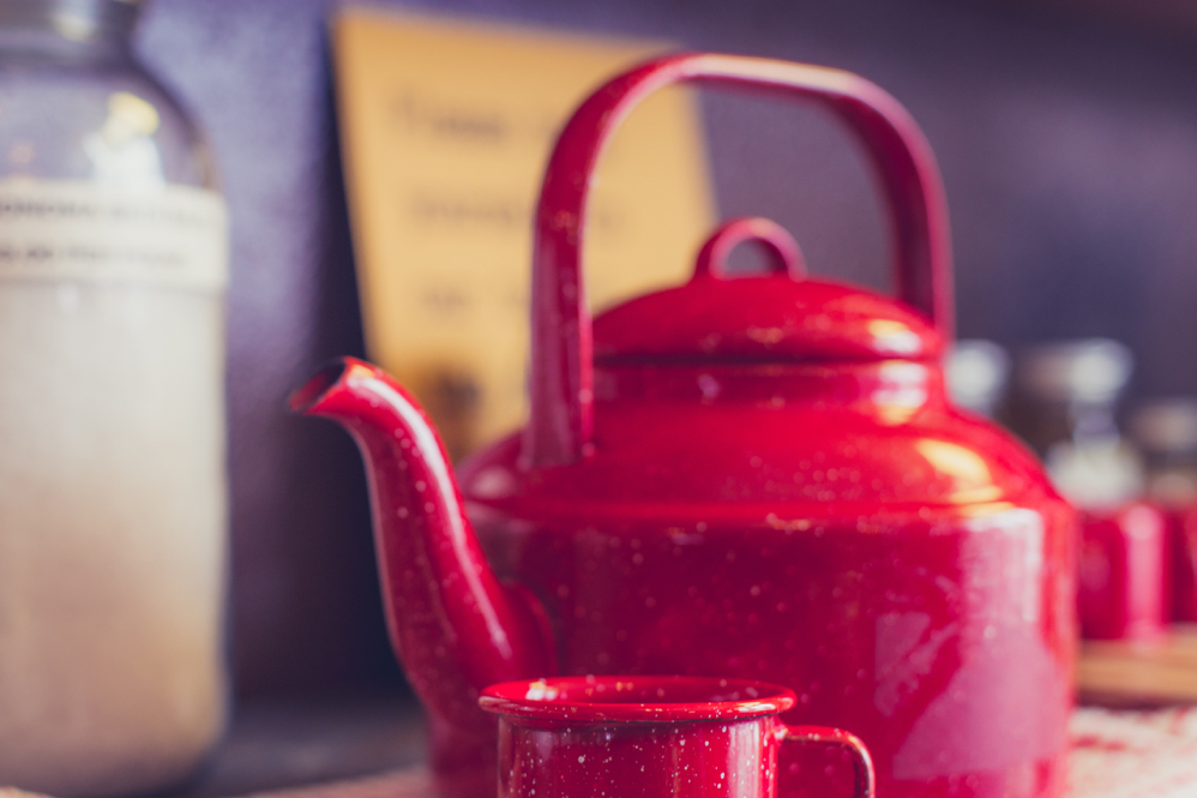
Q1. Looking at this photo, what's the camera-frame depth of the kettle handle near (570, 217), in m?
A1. ~0.600 metres

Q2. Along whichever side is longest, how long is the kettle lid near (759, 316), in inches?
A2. ~3.7 inches

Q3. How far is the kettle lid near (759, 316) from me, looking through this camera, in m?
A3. ~0.599 metres

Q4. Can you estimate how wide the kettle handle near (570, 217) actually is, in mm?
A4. ~118 millimetres

